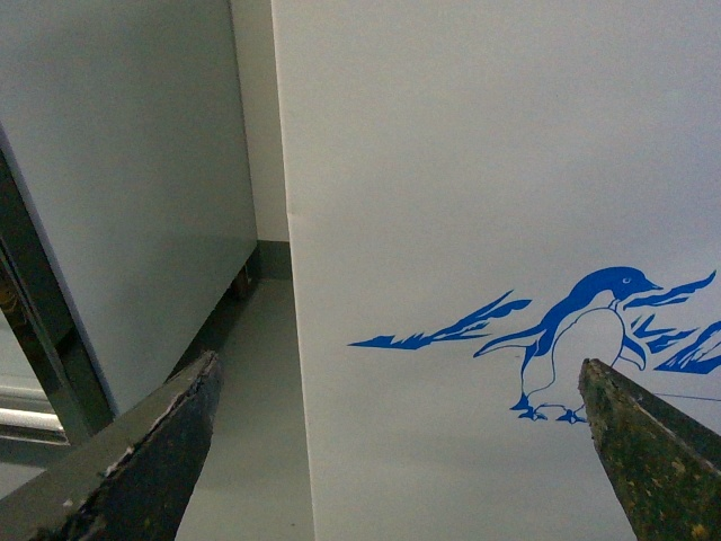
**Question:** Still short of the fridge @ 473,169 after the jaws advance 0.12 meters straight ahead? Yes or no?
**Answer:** Yes

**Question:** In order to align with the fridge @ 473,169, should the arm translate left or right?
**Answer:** right

